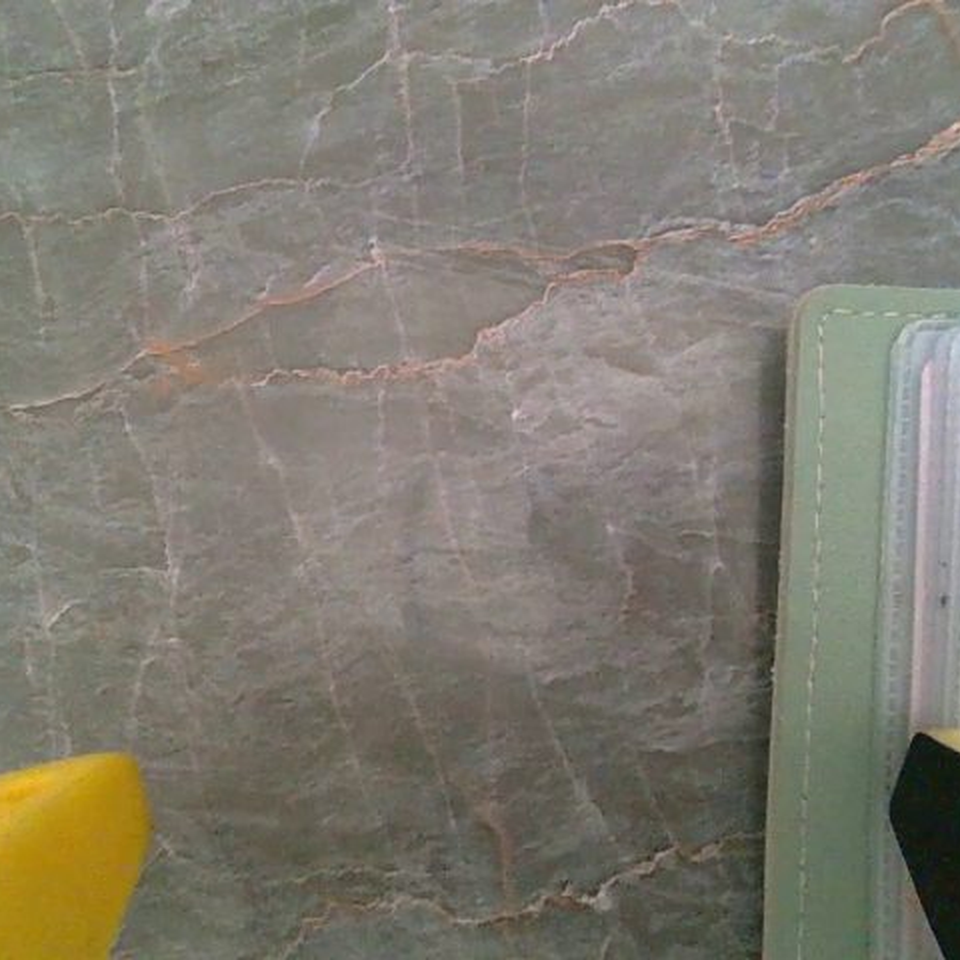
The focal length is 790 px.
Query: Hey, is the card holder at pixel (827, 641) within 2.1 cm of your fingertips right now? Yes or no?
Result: No.
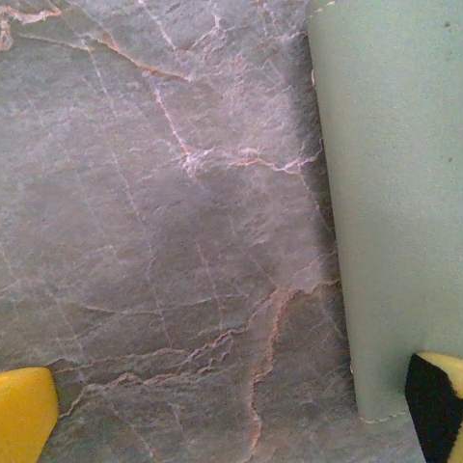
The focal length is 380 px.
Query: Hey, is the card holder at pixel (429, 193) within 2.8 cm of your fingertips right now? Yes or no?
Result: No.
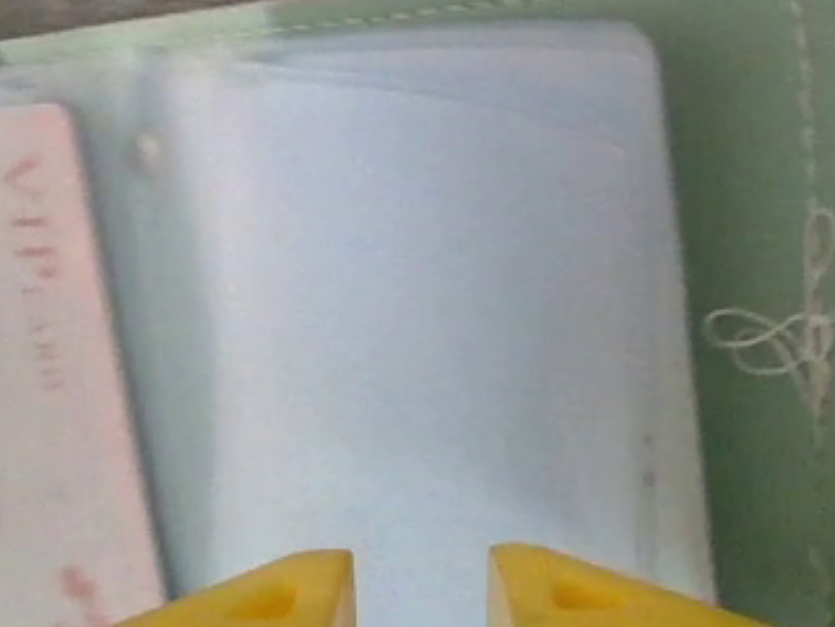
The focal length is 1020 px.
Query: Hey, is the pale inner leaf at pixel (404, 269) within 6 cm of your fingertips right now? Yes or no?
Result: Yes.
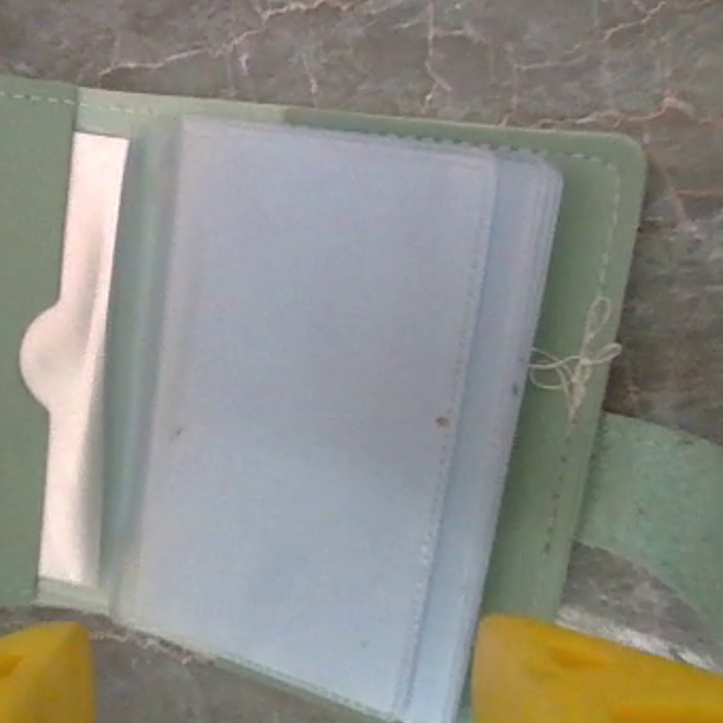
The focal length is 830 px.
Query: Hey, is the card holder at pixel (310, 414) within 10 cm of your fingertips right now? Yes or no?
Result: Yes.
